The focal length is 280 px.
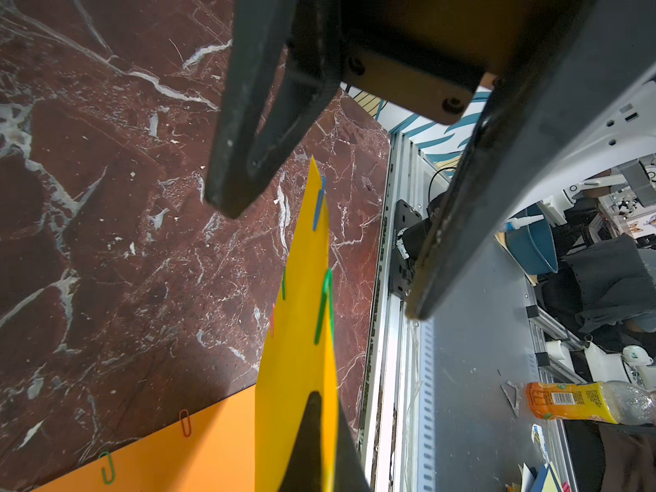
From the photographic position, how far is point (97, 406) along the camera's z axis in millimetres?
213

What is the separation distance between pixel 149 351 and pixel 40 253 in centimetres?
11.5

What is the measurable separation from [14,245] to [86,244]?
0.044m

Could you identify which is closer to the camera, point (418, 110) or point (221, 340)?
point (418, 110)

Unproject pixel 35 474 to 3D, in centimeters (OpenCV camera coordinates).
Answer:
(-20.0, 14.6, 18.4)

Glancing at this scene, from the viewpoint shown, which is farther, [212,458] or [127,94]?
[127,94]

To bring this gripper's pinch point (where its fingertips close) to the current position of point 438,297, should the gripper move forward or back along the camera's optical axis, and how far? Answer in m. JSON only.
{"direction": "back", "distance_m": 0.027}

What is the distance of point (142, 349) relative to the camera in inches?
9.51

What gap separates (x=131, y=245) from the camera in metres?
0.264

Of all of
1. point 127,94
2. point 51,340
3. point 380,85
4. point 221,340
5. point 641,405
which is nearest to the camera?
point 380,85

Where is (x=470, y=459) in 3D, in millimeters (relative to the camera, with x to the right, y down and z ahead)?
(220, 311, 433)

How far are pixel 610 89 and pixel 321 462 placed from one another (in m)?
0.093

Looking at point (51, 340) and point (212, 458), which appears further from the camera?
point (212, 458)

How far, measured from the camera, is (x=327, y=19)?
0.086m

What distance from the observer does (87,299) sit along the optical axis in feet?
0.756

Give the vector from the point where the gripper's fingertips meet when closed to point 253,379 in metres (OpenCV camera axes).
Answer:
(-0.076, 0.081, 0.194)

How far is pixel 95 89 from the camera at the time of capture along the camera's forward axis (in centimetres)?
29.2

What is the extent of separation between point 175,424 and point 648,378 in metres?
1.099

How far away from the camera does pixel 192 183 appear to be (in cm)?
32.2

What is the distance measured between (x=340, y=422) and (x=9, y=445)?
10.04 inches

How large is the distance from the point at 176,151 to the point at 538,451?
0.797 meters

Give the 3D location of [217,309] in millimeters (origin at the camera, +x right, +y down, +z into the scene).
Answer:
(-118, 63, 292)

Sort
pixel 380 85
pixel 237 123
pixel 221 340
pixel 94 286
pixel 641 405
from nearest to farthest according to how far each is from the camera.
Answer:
pixel 237 123, pixel 380 85, pixel 94 286, pixel 221 340, pixel 641 405

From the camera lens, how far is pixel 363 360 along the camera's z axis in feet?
1.259

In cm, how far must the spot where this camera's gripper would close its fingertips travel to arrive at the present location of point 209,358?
21.7

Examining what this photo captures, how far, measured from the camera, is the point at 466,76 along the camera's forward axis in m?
0.094

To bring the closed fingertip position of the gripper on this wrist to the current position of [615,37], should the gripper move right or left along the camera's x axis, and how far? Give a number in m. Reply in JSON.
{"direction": "right", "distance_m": 0.053}
